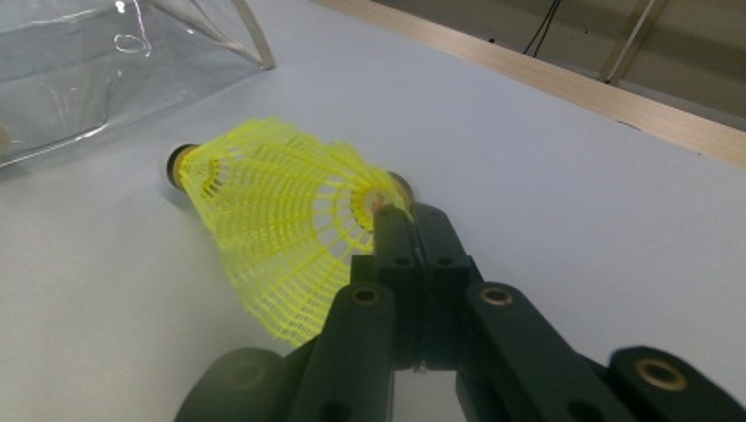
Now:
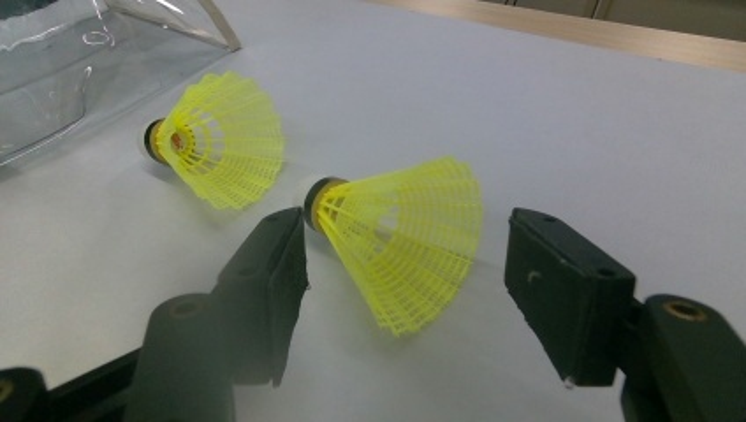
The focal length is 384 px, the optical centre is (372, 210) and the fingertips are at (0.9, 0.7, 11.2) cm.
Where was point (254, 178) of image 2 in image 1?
[275, 223]
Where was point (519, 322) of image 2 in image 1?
out of view
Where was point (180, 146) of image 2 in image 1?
[203, 177]
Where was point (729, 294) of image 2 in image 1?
out of view
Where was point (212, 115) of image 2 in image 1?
[241, 149]
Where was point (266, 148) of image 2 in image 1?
[293, 193]
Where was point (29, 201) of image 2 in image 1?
[32, 209]
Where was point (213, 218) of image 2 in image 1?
[227, 260]
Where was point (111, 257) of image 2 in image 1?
[113, 292]
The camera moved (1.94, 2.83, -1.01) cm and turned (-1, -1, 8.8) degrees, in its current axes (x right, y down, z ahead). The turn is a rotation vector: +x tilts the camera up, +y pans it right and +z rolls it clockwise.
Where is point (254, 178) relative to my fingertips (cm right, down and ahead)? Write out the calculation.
Same point in image 1: (275, 223)
Lens distortion: small
Corrected for the turn = (275, 223) rotated by (1, 1, -8.8) degrees = (285, 230)
Parallax in y = 230 - 178 = 52 px
Pixels from centre = 230 - 210 = 20 px
Depth = (focal length * move down - pixels from centre * move ahead) / parallax = (384 * 2.83 - 20 * (-1.01)) / 52 = (1086.72 - (-20.2)) / 52 = 1106.92 / 52 = 21.3 cm
Right of the camera = (x - centre x) * depth / focal length = (254 - 372) * 21.3 / 384 = -6.5 cm
Down from the camera = (y - centre y) * depth / focal length = (178 - 210) * 21.3 / 384 = -1.8 cm
Offset = (right, down, depth) - fingertips = (-6.5, -1.8, 21.3) - (0.9, 0.7, 11.2) = (-7.4, -2.5, 10.1) cm
Between the fingers? no
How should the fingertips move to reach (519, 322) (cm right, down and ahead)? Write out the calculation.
Same point in image 1: out of view, so can't triangulate
Depth ~ 14.9 cm
Right of the camera = (x - centre x) * depth / focal length = (519 - 372) * 14.9 / 384 = 5.7 cm
Down from the camera = (y - centre y) * depth / focal length = (322 - 210) * 14.9 / 384 = 4.3 cm
Offset = (right, down, depth) - fingertips = (5.7, 4.3, 14.9) - (0.9, 0.7, 11.2) = (4.8, 3.6, 3.7) cm
Between the fingers? no
